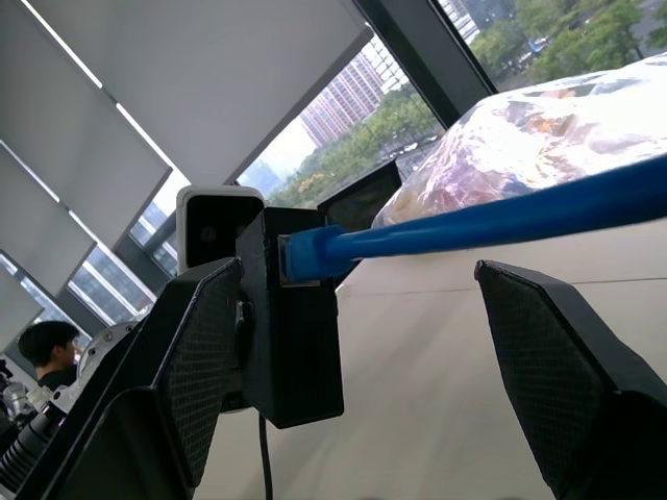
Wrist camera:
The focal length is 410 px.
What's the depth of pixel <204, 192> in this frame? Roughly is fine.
Depth: 204mm.

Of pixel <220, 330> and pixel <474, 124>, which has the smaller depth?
Pixel <220, 330> is nearer.

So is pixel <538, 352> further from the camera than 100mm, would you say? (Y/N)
N

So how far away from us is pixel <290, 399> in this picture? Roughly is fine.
116mm or so.

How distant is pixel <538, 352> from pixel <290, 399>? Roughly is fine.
Roughly 69mm.

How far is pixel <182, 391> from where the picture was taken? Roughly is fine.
About 65mm from the camera.

